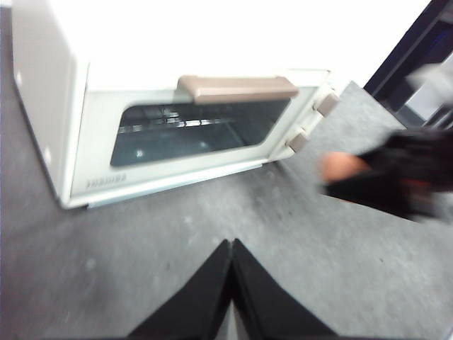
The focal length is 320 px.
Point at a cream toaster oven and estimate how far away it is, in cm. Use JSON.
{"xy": [146, 99], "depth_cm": 27.8}
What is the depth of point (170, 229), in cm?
40.0
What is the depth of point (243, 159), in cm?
47.8
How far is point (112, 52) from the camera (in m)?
0.23
